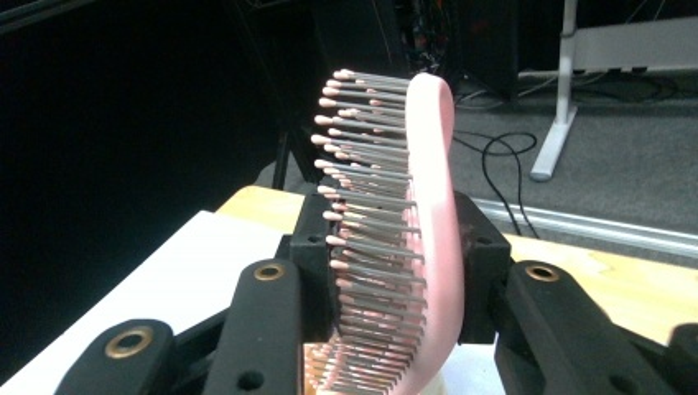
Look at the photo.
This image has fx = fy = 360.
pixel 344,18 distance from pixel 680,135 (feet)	4.2
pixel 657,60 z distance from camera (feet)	4.0
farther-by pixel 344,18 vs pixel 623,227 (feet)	0.7
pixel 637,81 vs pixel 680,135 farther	pixel 637,81
